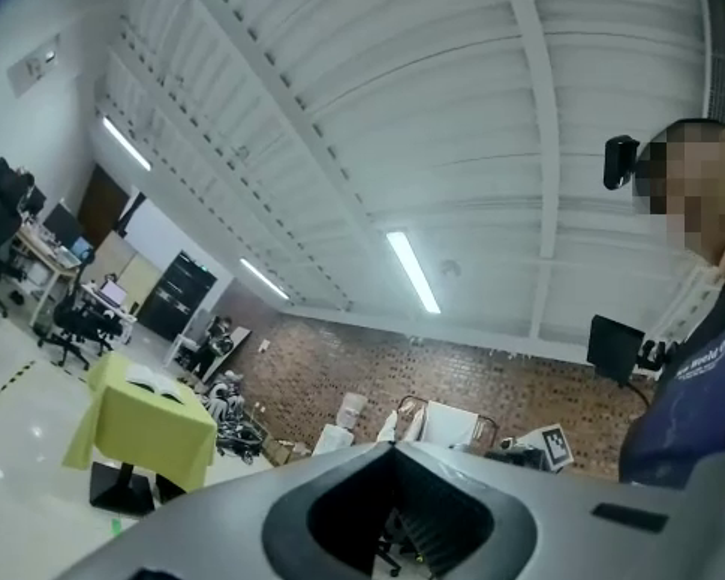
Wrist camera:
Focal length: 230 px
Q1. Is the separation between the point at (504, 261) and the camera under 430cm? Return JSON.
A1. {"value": true}

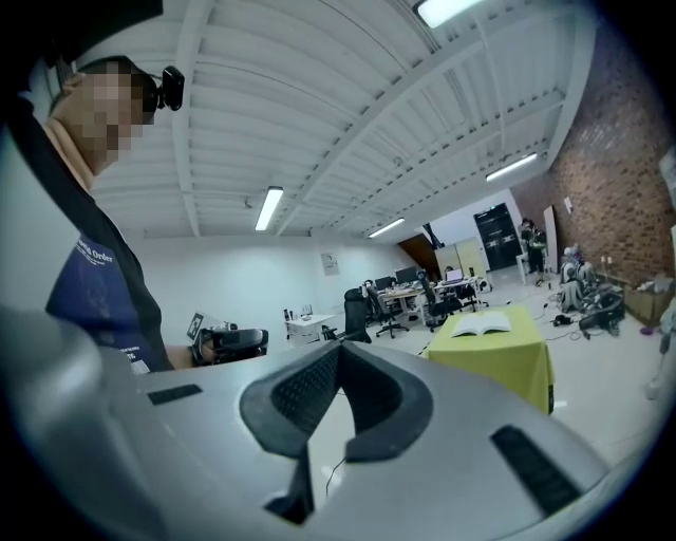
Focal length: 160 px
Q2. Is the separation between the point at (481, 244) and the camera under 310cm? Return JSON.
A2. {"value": false}

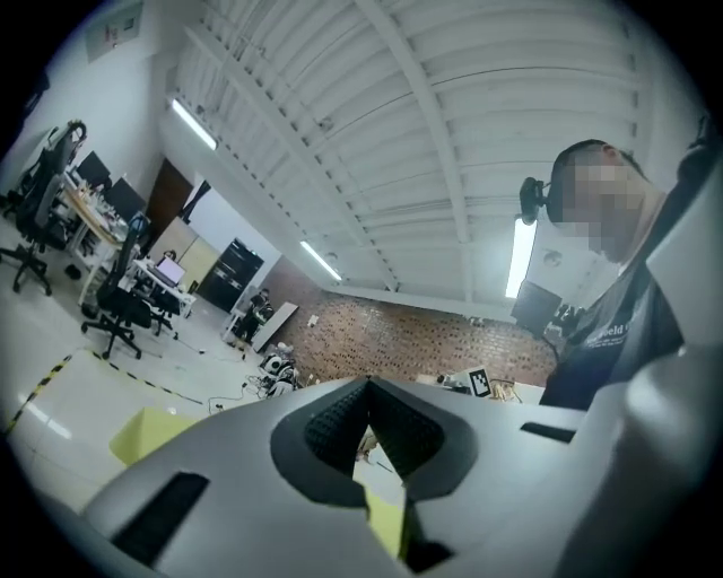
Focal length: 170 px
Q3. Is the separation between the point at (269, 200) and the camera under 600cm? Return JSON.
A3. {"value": true}

